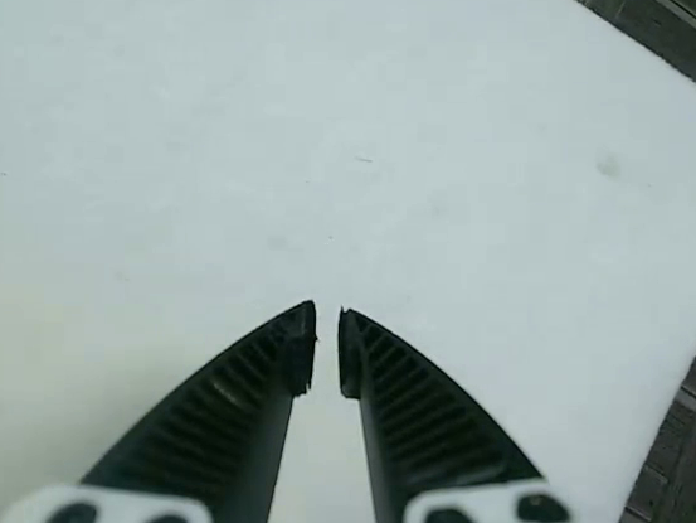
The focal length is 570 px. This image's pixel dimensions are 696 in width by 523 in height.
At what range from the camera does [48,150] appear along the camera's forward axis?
217mm

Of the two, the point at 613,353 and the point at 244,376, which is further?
the point at 613,353

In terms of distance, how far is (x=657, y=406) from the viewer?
217mm

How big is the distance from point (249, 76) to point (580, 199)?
147 millimetres

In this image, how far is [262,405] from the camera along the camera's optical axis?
0.105m

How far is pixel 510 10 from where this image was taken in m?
0.258

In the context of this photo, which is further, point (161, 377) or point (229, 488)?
point (161, 377)

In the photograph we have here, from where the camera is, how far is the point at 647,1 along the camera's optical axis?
130.8cm

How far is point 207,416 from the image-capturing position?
98 millimetres

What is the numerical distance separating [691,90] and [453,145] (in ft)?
0.385

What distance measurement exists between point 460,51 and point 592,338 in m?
0.134

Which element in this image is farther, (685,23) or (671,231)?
(685,23)

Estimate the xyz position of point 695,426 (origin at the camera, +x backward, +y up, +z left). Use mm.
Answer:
(-1084, -318, -670)

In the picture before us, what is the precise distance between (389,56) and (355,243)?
0.281 ft

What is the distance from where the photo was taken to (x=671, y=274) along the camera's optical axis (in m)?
0.232

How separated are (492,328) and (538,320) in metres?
0.019

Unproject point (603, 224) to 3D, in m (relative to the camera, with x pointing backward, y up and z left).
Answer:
(-0.235, 0.015, -0.106)

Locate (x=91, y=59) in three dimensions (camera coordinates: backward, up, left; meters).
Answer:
(-0.228, 0.080, 0.102)

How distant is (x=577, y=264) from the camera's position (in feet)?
0.754

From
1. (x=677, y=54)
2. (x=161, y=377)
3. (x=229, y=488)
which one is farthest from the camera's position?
(x=677, y=54)

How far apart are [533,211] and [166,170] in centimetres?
14.8

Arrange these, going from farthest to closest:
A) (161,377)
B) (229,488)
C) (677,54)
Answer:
(677,54), (161,377), (229,488)

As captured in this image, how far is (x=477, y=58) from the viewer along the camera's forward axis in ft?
0.820
